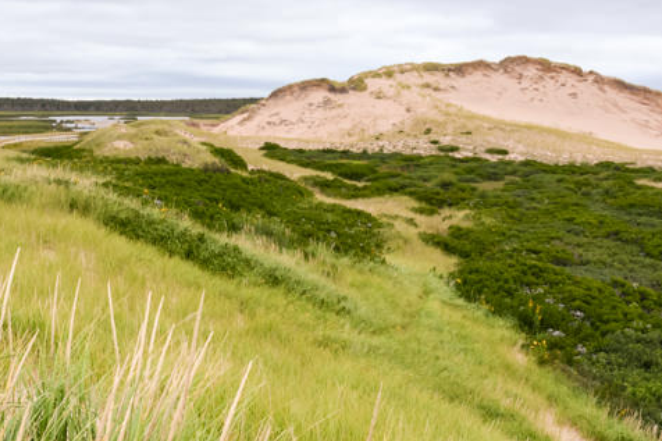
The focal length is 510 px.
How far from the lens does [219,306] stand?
19.0ft

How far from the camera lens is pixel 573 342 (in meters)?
9.92

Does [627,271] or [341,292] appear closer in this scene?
[341,292]

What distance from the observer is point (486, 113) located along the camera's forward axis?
6776cm

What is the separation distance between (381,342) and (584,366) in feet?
13.6

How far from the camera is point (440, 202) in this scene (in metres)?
26.0

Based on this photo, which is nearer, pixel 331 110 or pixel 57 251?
pixel 57 251

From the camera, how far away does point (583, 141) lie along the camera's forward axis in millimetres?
55126

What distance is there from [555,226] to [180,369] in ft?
66.7

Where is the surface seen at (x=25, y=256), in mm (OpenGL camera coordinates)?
(-3192, -378, -4906)

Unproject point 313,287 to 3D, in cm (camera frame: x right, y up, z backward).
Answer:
(-32, -107, -811)

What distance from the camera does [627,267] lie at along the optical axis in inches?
597

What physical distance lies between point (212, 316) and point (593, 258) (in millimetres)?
13766

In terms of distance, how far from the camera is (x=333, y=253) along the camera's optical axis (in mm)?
11971

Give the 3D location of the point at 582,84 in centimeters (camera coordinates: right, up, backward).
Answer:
(3435, 1894, -7651)

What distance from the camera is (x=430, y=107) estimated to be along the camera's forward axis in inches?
2648

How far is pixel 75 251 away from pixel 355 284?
5713mm

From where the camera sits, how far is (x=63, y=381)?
1.73 metres

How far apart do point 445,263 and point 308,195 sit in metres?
7.93

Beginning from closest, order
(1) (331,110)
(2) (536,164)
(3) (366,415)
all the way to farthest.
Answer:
(3) (366,415) < (2) (536,164) < (1) (331,110)

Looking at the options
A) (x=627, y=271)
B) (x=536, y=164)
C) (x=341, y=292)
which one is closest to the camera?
(x=341, y=292)

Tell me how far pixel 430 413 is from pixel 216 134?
60353 millimetres

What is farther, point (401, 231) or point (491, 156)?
point (491, 156)
